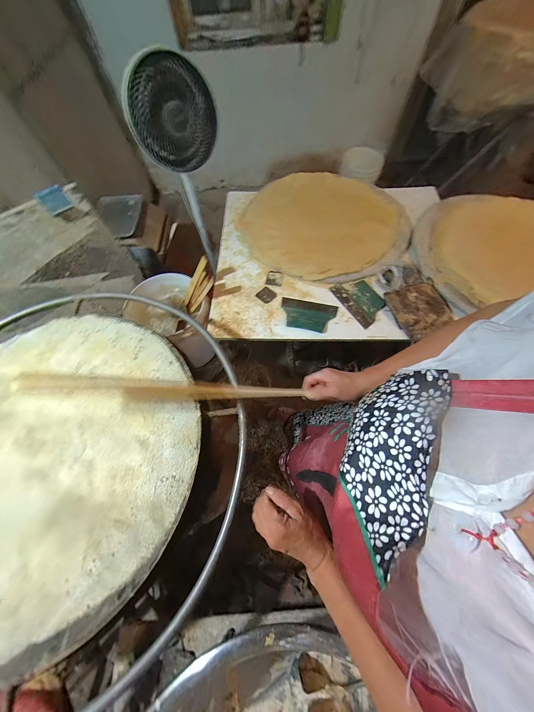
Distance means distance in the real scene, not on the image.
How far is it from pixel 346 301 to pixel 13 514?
956 millimetres

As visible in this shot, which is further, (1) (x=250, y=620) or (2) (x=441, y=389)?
(1) (x=250, y=620)

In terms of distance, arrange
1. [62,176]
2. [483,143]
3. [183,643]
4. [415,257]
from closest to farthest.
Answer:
[183,643] → [415,257] → [62,176] → [483,143]

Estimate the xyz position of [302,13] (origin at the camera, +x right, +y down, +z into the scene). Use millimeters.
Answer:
(212, -2043, 1389)

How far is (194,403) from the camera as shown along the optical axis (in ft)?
1.641

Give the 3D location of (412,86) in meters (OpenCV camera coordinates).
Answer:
(0.762, -1.415, 1.221)

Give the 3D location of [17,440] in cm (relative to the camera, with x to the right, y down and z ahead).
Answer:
(-50.4, 17.1, 47.1)

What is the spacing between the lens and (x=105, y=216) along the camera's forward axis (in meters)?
1.220

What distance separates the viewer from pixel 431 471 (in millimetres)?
187

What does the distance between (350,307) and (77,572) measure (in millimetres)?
902

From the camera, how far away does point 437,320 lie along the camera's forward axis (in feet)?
2.431

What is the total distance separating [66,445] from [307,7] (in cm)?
249.7

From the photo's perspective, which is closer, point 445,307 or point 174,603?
point 445,307

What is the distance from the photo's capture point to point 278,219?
96.3cm

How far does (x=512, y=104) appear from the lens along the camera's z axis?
4.111ft

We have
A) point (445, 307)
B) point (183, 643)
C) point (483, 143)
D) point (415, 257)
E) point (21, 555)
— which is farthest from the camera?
point (483, 143)

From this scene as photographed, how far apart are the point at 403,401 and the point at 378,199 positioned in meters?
1.069

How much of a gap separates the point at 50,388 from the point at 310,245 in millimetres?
862

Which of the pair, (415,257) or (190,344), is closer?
(415,257)

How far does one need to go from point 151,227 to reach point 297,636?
1.541m

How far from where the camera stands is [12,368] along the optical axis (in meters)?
0.537

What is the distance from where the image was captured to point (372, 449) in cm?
23.0

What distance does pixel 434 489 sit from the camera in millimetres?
188
